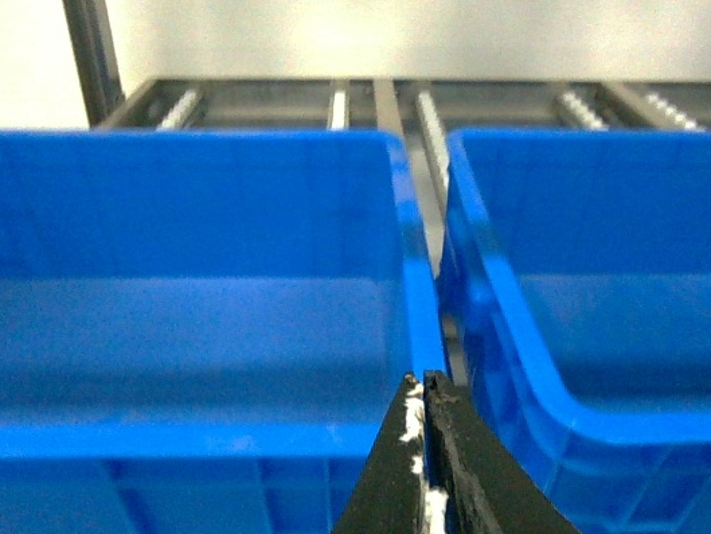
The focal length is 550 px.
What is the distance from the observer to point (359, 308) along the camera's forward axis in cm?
51.4

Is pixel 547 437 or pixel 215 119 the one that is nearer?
pixel 547 437

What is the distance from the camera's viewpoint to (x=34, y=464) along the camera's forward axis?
0.219m

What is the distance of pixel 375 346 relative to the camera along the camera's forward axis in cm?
47.9

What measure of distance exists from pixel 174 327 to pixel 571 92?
2.872ft

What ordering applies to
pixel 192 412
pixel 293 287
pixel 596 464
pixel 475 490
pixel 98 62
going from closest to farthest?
pixel 475 490 → pixel 596 464 → pixel 192 412 → pixel 293 287 → pixel 98 62

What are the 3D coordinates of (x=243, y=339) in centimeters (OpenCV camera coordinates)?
(-9.8, 6.5, 48.6)

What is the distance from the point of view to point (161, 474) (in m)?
0.225

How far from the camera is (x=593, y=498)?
251mm

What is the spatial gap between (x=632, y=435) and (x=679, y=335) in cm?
33.5

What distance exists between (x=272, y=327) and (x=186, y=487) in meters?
0.268

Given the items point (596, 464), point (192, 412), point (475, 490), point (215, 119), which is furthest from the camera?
point (215, 119)

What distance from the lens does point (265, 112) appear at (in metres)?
1.032

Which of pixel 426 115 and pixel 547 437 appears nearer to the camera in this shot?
pixel 547 437

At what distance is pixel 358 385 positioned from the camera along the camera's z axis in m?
0.447

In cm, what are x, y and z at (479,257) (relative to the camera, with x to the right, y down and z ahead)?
(7.5, -0.5, 32.9)

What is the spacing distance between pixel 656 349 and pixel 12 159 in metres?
0.586

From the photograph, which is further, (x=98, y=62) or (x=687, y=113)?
(x=687, y=113)

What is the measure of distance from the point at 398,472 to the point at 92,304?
0.516 meters

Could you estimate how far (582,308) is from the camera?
514 mm

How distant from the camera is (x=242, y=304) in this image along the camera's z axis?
20.42 inches

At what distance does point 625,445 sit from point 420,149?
75.4 cm

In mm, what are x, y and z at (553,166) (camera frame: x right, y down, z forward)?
(175, -89, 477)
